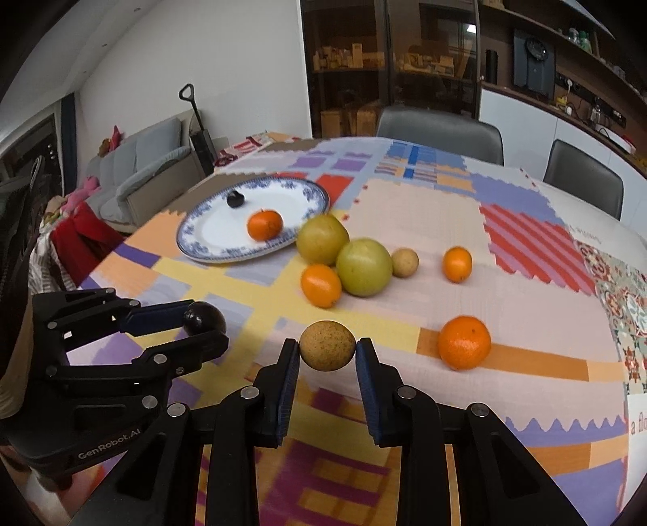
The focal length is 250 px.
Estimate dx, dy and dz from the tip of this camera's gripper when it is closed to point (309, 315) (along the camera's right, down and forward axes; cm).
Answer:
(-1.6, -0.6, 7.8)

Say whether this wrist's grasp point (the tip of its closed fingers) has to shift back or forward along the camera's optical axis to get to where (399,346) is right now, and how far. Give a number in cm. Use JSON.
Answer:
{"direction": "forward", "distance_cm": 5.2}

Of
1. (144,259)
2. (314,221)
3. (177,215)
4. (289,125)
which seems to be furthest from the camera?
(289,125)

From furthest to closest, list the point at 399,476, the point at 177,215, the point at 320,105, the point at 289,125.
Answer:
1. the point at 289,125
2. the point at 320,105
3. the point at 177,215
4. the point at 399,476

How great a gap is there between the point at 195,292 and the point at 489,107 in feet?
3.89

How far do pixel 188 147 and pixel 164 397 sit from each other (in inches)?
85.87

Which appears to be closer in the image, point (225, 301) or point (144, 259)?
point (225, 301)

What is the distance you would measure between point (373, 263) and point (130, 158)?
9.905ft

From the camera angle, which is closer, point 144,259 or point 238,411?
point 238,411

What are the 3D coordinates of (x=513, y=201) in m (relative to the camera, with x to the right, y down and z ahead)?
(0.341, -0.143, 0.348)

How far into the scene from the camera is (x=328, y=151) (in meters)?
0.54

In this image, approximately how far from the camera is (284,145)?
0.62 m

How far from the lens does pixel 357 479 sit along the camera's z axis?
4.51 inches

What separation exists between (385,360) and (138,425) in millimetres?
159

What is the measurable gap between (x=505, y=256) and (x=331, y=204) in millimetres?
242

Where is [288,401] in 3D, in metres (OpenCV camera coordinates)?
(-0.014, 0.045, 0.084)

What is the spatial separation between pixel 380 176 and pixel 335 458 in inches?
16.40

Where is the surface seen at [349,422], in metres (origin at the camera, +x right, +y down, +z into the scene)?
(0.014, 0.093, 0.143)

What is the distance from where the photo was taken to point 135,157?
1813mm

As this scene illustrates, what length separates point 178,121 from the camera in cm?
156.4

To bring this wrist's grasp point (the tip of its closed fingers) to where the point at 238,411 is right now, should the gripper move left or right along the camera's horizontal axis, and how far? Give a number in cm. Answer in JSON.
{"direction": "left", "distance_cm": 2.9}

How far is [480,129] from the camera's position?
499 mm

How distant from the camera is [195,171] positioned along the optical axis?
5.861 feet

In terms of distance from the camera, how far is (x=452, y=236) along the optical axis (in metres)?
0.27

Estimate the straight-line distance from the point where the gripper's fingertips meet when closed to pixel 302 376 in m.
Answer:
0.06

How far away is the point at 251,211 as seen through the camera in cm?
34.2

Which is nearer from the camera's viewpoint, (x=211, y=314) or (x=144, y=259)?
(x=211, y=314)
